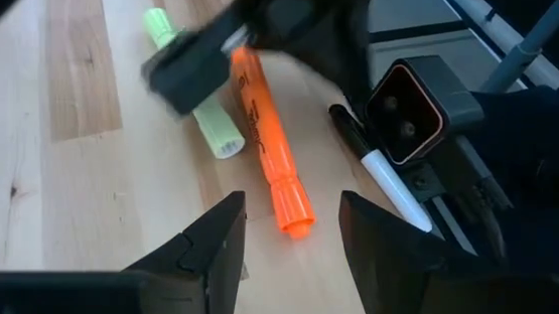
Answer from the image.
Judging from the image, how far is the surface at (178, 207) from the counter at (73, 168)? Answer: 60 mm
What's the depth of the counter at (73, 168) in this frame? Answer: 166 mm
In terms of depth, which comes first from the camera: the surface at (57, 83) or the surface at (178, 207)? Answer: the surface at (178, 207)
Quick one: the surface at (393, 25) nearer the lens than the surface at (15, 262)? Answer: no
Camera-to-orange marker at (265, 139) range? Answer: 177 mm
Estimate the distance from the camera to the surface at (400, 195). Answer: 182 mm
